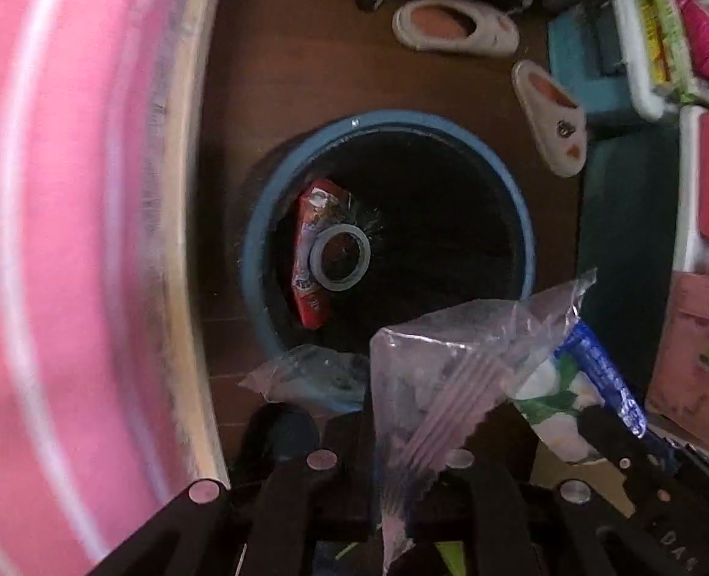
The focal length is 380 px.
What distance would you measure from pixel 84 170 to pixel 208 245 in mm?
403

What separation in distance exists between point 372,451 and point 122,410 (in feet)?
0.481

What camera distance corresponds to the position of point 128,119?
161mm

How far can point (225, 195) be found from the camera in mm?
516

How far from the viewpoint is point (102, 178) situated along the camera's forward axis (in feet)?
0.469

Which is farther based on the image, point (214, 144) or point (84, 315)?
point (214, 144)

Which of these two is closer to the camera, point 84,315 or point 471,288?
point 84,315

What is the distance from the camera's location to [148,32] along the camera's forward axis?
0.159 meters

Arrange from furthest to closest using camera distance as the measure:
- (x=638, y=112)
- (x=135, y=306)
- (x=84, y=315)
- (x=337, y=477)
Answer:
1. (x=638, y=112)
2. (x=135, y=306)
3. (x=84, y=315)
4. (x=337, y=477)

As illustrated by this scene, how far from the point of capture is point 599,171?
62.1cm

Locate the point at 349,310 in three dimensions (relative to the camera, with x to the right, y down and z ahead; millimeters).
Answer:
(-7, 33, 553)

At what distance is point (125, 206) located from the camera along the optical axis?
17.3 centimetres

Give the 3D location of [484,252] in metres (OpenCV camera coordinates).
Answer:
(0.137, -0.038, 0.381)

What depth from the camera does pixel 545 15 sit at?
59.4 centimetres

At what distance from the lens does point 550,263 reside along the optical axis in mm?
702

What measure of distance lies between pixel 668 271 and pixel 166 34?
0.722 metres

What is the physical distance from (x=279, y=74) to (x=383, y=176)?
24.8 cm

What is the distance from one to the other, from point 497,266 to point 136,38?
1.187 ft

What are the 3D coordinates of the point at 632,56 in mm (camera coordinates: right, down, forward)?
(451, -393, 405)

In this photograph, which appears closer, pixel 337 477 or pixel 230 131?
pixel 337 477

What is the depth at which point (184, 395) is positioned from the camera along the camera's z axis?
29.9 cm

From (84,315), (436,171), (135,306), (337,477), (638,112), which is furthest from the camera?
(638,112)

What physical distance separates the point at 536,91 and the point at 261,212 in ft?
2.041
